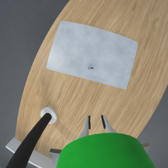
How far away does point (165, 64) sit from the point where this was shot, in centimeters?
roughly 43.2 centimeters
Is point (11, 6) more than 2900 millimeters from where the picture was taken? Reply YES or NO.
NO
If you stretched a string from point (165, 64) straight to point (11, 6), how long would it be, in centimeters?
roughly 247.7 centimeters
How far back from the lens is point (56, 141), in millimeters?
roughly 518 millimeters
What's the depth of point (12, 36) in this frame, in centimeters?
roughly 125.6 centimeters
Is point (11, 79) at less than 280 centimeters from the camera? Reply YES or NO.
YES
